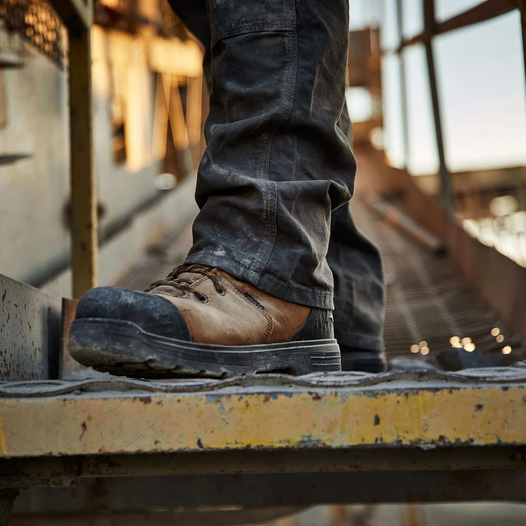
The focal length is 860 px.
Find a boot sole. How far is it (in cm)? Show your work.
Pixel: (189, 355)
Endpoints: (69, 347), (340, 364)
Span in the image = sqrt((340 - 69)^2 + (364 - 347)^2) = 272 px
True span ≈ 29.7 cm
Depth = focal length * true span / span in the image = 860 * 29.7 / 272 = 93.9 cm
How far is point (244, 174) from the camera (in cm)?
107.0
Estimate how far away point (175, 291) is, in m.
1.002
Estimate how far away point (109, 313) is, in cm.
92.3
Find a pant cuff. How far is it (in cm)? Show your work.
Pixel: (263, 281)
Endpoints: (191, 255), (333, 306)
Span in the image = sqrt((333 - 191)^2 + (306 - 255)^2) = 151 px
True span ≈ 18.4 cm
Depth = focal length * true span / span in the image = 860 * 18.4 / 151 = 104.8 cm
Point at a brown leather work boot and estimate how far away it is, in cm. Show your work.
Pixel: (200, 330)
Endpoints: (71, 325), (332, 334)
Span in the image = sqrt((332 - 71)^2 + (334 - 325)^2) = 261 px
True span ≈ 29.6 cm
Depth = focal length * true span / span in the image = 860 * 29.6 / 261 = 97.5 cm
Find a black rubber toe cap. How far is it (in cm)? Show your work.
Pixel: (134, 311)
Endpoints: (81, 297), (186, 325)
Span in the image = sqrt((186 - 81)^2 + (325 - 297)^2) = 109 px
True span ≈ 11.9 cm
Depth = focal length * true span / span in the image = 860 * 11.9 / 109 = 93.9 cm
